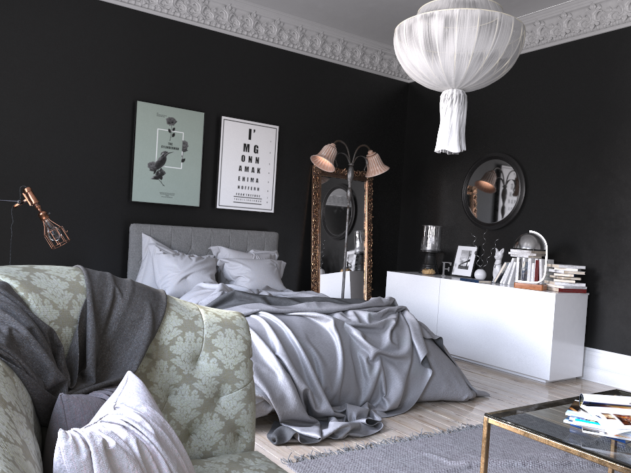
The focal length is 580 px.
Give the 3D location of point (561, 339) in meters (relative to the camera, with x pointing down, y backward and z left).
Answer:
(1.00, -5.63, -2.38)

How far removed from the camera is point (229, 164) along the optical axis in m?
6.72

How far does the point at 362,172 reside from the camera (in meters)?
7.85

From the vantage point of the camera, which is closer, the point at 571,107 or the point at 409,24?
the point at 409,24

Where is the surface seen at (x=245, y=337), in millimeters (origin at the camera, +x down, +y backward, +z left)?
(418, -2397, 291)

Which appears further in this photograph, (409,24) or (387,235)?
(387,235)

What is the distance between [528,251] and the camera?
20.2 feet

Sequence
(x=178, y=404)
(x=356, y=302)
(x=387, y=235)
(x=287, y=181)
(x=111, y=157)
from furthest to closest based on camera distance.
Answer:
(x=387, y=235) > (x=287, y=181) > (x=111, y=157) > (x=356, y=302) > (x=178, y=404)

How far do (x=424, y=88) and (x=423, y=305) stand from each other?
10.0 ft

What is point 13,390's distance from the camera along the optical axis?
52.7 inches

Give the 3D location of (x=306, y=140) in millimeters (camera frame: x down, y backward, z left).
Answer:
(-1216, -7368, 117)

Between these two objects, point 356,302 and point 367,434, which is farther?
point 356,302

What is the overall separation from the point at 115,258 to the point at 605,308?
197 inches

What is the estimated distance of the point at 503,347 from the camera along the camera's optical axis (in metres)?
5.99

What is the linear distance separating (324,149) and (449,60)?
3.39 metres

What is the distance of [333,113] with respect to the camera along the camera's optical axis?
24.9 ft

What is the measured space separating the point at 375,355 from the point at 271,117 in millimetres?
3687

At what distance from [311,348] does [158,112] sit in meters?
3.40

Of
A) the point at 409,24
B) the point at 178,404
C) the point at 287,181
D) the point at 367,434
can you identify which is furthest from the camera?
the point at 287,181

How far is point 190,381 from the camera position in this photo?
86.8 inches

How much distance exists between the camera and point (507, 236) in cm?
681

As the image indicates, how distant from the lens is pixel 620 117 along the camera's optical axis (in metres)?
5.80

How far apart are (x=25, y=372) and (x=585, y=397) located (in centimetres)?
211
